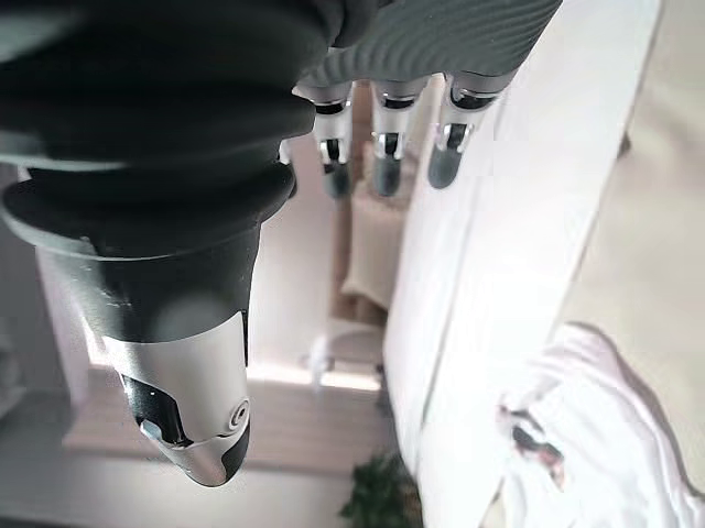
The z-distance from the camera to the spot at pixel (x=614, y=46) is 48cm.
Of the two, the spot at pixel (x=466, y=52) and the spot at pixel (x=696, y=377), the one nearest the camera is the spot at pixel (x=466, y=52).
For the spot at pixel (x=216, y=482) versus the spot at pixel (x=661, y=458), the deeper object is the spot at pixel (x=661, y=458).
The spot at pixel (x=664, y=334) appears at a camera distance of 36cm.
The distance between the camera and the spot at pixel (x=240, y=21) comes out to 4cm.
